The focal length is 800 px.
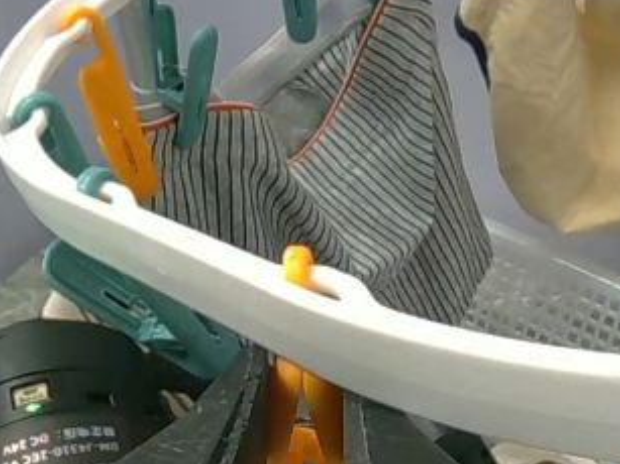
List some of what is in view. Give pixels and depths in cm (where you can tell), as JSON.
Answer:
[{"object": "grey striped cloth", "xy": [362, 174]}, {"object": "white oval hanger", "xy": [481, 374]}, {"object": "orange clothespin", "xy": [305, 396], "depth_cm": 14.0}]

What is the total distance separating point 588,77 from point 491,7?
0.082m

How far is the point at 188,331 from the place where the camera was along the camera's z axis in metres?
0.204

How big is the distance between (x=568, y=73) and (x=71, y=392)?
15.48 inches

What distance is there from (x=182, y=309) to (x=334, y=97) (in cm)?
16.5

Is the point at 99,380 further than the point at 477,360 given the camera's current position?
Yes

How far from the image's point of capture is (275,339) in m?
0.134

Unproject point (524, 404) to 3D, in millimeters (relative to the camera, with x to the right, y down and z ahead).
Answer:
(30, 24, 107)

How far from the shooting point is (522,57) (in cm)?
47.6

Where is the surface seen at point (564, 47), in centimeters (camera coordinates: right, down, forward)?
(15.4, -11.1, 47.8)

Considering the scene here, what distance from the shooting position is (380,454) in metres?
0.091

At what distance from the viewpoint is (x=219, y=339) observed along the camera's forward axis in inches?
8.29

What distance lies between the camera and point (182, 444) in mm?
95

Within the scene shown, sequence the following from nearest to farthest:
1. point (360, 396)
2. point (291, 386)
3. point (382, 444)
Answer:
point (382, 444), point (360, 396), point (291, 386)

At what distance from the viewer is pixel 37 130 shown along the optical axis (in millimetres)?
200

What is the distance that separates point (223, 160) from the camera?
30.3 cm

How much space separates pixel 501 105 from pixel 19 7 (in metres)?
0.440

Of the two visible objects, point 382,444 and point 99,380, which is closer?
point 382,444
